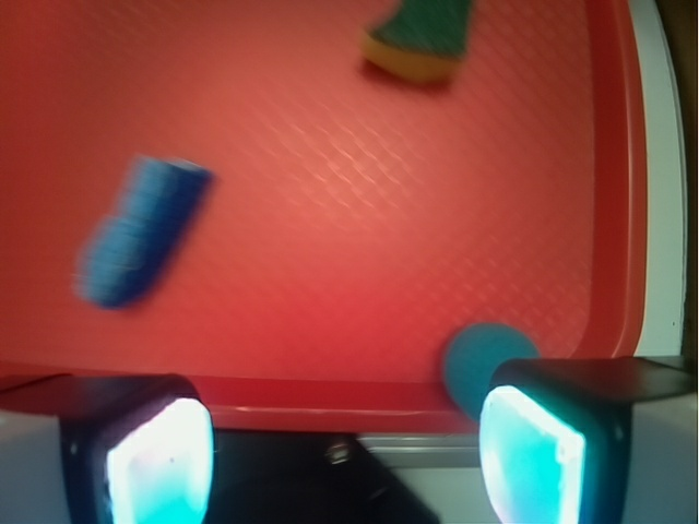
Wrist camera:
Input: Estimate, in the real 3D scene, the distance from the spot at pixel x=423, y=497 to the spot at pixel x=52, y=249. Use centimetres.
Output: About 22.4 cm
Input: Given 35 cm, is the spot at pixel x=178, y=142 nearer the camera than that?
Output: Yes
Input: Say the depth of the spot at pixel x=52, y=249. Use centimetres.
Output: About 17.1 cm
Input: What is the depth value of the spot at pixel x=677, y=223, in centimetres?
Output: About 18.1 cm
Input: how far is it the spot at pixel x=178, y=142 to the spot at pixel x=324, y=314
Use centimetres.
Output: About 11.0 cm
Input: Distance from the spot at pixel x=677, y=223 to the spot at pixel x=246, y=203, in centimetres?
Output: About 23.4 cm
Input: Can you tell how far the spot at pixel x=161, y=91 is from the camera, in centimetres?
Output: About 17.1 cm
Input: I'd like the distance from the camera to the spot at pixel x=324, y=314. Use centimetres.
Output: About 17.7 cm
